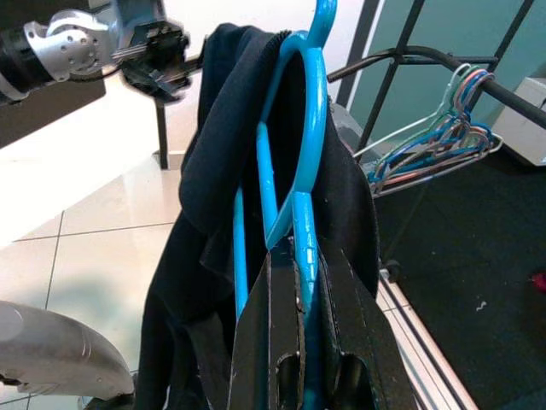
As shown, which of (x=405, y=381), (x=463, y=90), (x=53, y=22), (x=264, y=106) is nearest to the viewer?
(x=405, y=381)

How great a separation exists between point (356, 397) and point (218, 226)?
15.0cm

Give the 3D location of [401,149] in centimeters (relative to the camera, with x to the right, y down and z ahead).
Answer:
(18.6, -7.4, 49.7)

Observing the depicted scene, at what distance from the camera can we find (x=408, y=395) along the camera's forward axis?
0.202 feet

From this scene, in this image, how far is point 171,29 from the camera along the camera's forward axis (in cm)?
34.7

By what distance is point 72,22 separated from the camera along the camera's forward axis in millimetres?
341

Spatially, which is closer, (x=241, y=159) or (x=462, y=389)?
(x=241, y=159)

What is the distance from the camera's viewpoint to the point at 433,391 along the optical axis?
0.946 meters

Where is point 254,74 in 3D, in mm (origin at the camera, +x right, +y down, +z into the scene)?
(-8, -59, 161)

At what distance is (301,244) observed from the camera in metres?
0.086

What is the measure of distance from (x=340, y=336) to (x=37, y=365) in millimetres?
513

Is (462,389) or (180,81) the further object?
(462,389)

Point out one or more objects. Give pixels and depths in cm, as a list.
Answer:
- blue bar [313,128]: 10.9 cm

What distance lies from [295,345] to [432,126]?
0.516m

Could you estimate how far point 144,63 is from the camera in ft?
1.178

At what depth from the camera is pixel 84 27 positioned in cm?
34.4

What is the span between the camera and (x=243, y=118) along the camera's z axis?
0.172m

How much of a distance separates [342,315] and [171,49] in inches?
14.01
